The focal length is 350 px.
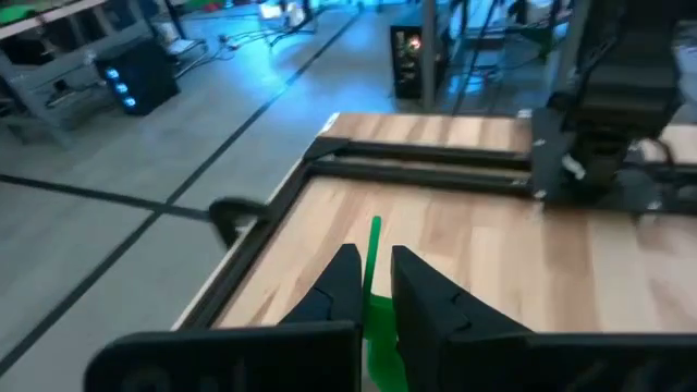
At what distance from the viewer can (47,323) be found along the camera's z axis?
5.054 feet

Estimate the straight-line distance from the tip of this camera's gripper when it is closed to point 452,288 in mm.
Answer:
35

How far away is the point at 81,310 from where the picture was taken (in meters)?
1.56

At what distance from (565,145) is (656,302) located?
0.698 ft

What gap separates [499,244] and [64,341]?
1.81 m

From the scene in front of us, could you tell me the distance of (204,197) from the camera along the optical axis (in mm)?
2019

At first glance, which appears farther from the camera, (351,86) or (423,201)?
(351,86)

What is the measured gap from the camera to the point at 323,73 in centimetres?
305.3

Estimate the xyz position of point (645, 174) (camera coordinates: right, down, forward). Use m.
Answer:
(0.339, -0.029, 0.402)

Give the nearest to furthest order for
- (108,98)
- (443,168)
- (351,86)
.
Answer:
(443,168)
(351,86)
(108,98)

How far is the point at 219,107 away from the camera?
291.2 centimetres

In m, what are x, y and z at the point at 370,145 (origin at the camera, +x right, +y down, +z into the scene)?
(0.031, -0.083, 0.544)

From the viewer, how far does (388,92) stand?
102.04 inches

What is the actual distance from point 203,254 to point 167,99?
7.072ft

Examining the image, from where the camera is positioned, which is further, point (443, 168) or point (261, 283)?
point (443, 168)

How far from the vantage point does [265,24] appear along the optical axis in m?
4.03

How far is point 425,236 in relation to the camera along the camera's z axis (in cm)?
41.6

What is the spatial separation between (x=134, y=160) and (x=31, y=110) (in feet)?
3.21

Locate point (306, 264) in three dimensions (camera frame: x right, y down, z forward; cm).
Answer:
(-5.2, 7.6, 41.4)

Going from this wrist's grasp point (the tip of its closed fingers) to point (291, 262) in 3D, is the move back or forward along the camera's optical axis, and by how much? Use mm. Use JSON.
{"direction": "forward", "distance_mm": 308}

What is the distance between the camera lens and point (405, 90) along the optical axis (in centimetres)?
234.7

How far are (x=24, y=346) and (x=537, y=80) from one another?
3.14 m

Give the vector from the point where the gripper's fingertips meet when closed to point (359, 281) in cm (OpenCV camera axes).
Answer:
(-0.8, -0.1, -3.0)

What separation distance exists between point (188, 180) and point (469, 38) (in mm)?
2218

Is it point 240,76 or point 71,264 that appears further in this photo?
point 240,76

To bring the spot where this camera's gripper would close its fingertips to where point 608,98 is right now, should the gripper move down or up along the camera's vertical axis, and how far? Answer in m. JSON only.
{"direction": "up", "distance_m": 0.114}

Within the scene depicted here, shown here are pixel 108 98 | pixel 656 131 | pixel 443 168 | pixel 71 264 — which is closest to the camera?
pixel 656 131
